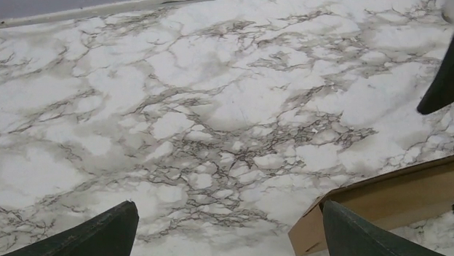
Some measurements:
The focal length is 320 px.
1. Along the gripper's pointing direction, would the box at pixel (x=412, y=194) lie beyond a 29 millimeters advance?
Yes.
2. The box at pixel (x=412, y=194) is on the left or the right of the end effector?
right
